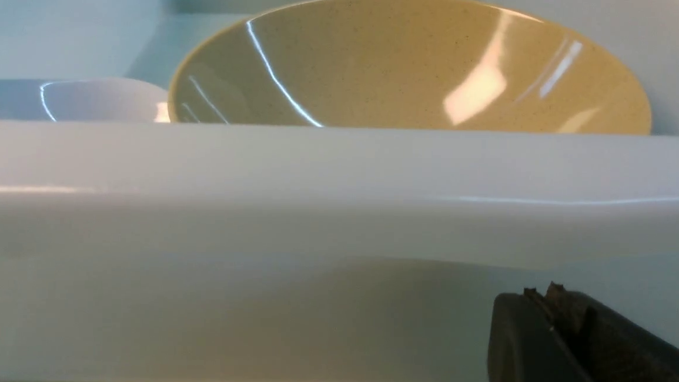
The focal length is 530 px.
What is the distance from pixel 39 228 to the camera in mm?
125

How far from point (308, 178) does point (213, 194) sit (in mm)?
22

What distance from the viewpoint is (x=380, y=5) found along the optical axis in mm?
342

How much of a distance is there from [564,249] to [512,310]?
0.03 meters

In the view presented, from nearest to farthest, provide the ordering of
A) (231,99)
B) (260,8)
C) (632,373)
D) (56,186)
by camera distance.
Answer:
(632,373), (56,186), (231,99), (260,8)

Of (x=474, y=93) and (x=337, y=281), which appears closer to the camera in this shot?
(x=337, y=281)

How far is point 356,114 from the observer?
346 millimetres

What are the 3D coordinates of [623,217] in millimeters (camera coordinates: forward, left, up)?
(120, -64, -6)

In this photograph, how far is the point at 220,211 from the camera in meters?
0.12

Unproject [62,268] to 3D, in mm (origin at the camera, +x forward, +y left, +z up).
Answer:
(137, 71, -20)

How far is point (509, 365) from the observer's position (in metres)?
0.09

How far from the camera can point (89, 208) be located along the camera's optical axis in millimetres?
120

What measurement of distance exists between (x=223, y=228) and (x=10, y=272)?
6.2 cm

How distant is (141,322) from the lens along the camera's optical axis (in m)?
0.16

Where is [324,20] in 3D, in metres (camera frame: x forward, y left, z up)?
(0.339, 0.009, 0.108)

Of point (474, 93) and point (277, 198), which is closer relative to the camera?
point (277, 198)

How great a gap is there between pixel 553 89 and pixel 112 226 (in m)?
0.27

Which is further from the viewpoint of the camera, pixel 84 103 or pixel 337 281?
pixel 84 103

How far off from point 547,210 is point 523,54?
0.24m

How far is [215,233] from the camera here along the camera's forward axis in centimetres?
12.6

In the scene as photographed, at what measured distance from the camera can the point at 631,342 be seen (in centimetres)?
9.0

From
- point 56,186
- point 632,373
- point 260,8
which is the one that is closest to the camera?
point 632,373

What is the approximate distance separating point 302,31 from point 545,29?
148mm
